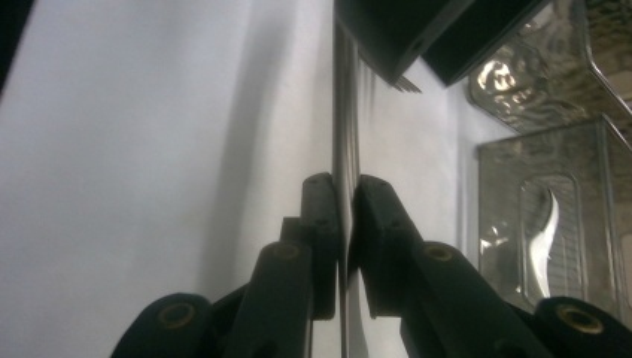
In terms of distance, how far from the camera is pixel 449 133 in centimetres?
22.9

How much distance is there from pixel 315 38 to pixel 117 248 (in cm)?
12.8

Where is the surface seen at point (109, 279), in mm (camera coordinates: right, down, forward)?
(-64, 31, 101)

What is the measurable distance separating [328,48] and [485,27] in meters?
0.093

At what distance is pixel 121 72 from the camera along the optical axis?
0.359 ft

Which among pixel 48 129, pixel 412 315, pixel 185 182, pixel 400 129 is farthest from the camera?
pixel 400 129

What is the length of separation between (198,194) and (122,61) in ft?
0.171

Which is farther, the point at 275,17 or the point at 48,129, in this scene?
the point at 275,17

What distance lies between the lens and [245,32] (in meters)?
0.140

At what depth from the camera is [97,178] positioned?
0.102m

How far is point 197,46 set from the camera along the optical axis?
12.7 centimetres

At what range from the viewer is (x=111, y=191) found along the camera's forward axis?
0.104m

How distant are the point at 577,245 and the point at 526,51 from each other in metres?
0.129

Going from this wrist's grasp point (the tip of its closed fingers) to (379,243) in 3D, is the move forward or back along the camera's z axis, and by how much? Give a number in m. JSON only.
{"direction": "back", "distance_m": 0.040}

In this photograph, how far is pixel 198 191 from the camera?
0.120 meters

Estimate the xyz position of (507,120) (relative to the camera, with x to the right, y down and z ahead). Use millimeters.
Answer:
(161, -50, 270)

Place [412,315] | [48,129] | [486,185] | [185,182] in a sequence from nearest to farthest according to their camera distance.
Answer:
[412,315], [48,129], [185,182], [486,185]

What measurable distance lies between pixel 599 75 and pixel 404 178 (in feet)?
0.453

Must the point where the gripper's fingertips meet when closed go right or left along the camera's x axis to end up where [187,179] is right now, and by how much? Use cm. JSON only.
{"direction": "left", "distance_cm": 5.6}

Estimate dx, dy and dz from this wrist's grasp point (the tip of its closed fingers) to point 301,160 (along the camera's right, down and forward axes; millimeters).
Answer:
(-15, -15, 37)

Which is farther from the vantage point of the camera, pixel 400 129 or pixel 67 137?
pixel 400 129

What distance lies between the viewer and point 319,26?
167 mm

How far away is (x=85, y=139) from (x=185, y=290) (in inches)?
2.33

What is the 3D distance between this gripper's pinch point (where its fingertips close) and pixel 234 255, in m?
0.048

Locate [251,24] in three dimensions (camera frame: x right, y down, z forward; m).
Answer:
(-0.028, -0.068, 0.142)

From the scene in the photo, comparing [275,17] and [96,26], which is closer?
[96,26]

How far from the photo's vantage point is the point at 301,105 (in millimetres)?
154
